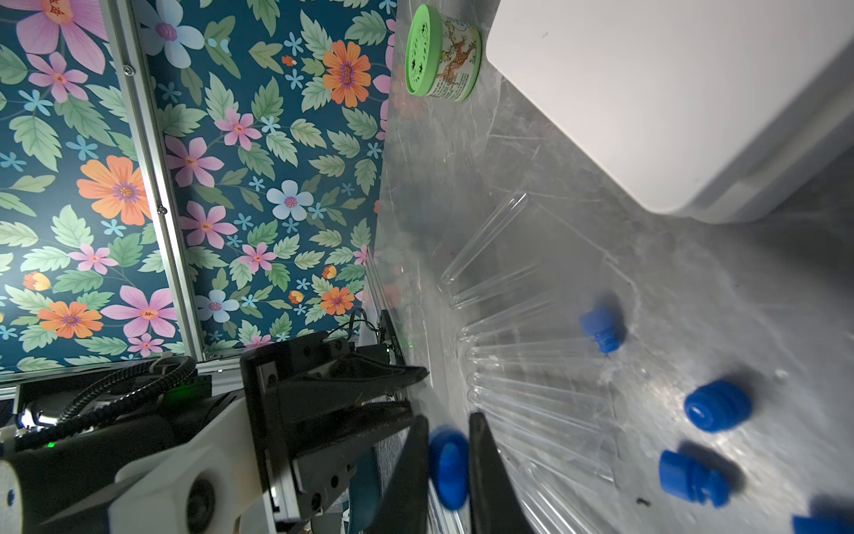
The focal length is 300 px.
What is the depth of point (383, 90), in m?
0.608
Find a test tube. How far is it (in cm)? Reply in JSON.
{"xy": [514, 201], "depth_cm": 23.4}
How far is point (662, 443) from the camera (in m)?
0.139
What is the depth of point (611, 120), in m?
0.103
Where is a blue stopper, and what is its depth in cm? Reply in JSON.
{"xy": [689, 481], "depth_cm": 11.9}
